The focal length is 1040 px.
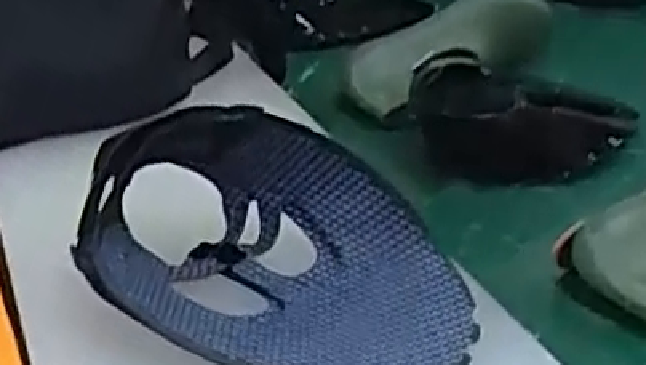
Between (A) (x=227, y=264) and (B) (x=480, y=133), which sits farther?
(B) (x=480, y=133)

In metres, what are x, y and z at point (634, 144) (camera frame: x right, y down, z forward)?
(0.251, -0.030, 0.841)

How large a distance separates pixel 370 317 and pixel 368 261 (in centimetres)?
5.1

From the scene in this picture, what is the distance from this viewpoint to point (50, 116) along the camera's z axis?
835 mm

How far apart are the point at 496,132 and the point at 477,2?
0.204 metres

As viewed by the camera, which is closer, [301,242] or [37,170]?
[301,242]

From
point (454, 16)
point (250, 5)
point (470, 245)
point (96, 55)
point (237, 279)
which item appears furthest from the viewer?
point (250, 5)

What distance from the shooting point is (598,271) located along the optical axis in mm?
646

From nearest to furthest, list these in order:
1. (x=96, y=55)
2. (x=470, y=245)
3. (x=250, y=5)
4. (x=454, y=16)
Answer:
(x=470, y=245), (x=96, y=55), (x=454, y=16), (x=250, y=5)

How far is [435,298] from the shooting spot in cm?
58.1

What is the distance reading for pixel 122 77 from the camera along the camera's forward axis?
32.69 inches

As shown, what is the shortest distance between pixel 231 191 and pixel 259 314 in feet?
0.333

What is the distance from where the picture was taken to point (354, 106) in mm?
986

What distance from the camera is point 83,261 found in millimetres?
575

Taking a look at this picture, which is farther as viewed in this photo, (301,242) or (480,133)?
(480,133)

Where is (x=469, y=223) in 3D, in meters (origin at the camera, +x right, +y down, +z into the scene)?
(0.107, 0.030, 0.763)

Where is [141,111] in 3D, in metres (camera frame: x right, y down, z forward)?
(-0.145, -0.057, 0.832)

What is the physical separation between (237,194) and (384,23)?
497mm

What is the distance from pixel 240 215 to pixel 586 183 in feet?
0.960

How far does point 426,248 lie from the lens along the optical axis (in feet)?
1.994

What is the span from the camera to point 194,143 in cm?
64.0

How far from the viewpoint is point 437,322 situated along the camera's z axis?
56.5cm

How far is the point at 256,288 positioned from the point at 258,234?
60 millimetres
